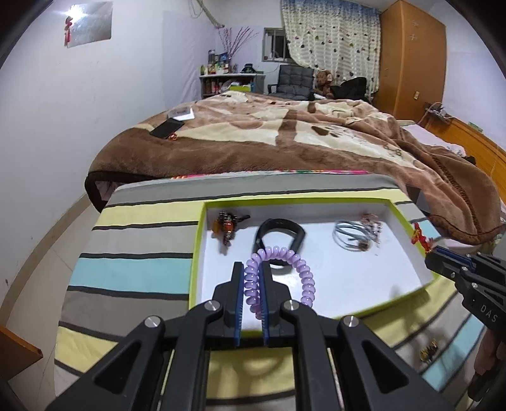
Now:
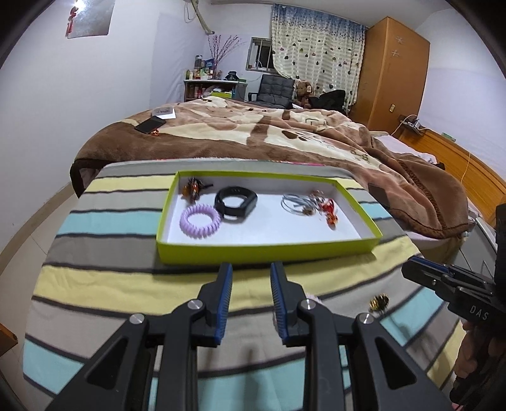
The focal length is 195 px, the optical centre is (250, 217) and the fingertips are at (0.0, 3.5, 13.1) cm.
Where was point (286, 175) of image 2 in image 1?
[335, 198]
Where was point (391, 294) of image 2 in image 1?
[439, 338]
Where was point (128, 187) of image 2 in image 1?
[145, 220]
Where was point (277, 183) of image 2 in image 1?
[325, 208]
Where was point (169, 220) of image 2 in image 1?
[201, 272]
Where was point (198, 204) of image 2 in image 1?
[234, 246]
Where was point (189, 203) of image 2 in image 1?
[222, 244]
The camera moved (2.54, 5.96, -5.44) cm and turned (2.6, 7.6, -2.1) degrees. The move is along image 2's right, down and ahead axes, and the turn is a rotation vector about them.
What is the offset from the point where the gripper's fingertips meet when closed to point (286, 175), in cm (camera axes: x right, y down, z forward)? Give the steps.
Same point in image 1: (335, 198)
Lens distortion: small
With the camera's turn undone = (335, 198) rotated by (-2.6, -7.6, 2.1) degrees = (306, 210)
Parallax in y = 210 − 175 = 35 px
Pixels from centre = 210 − 217 = -7 px
Depth = (focal length × move down − pixels from centre × move ahead) / parallax = (195 × 5.96 − (-7) × (-5.44)) / 35 = (1162.2 − 38.08) / 35 = 1124.12 / 35 = 32.1 cm
Right of the camera ≈ 6.2 cm
Down from the camera ≈ -7.0 cm
Offset = (right, down, depth) − fingertips = (6.2, -7.0, 32.1) − (0.0, 3.5, 13.1) = (6.2, -10.5, 19.0) cm
Between the fingers? no
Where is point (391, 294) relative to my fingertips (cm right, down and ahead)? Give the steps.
Same point in image 1: (439, 338)
Lens distortion: too large to triangulate
Depth by eye ≈ 18.6 cm
Right of the camera ≈ 18.0 cm
Down from the camera ≈ 9.9 cm
Offset = (right, down, depth) − fingertips = (18.0, 9.9, 18.6) − (0.0, 3.5, 13.1) = (18.0, 6.4, 5.5) cm
Between the fingers? no
